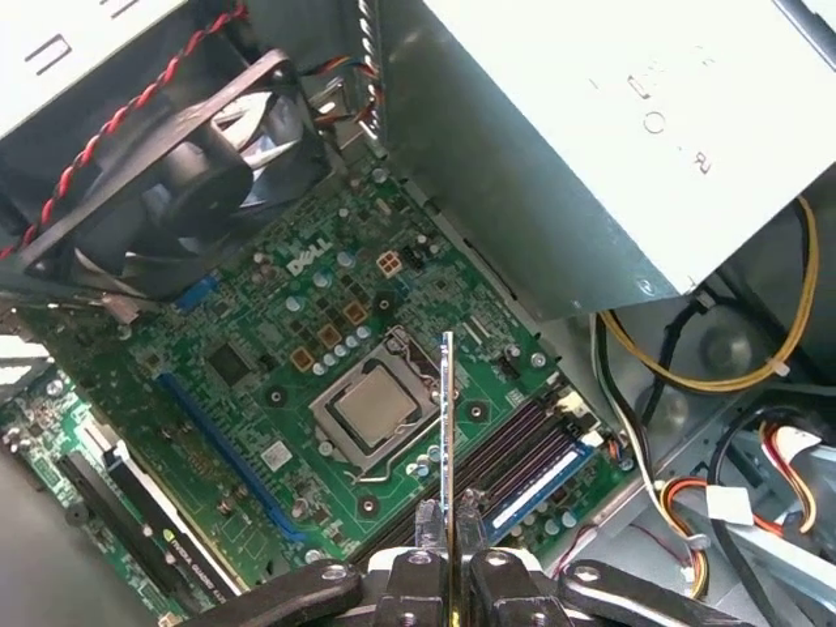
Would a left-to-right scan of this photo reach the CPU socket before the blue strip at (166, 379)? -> no
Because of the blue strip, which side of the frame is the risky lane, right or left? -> left
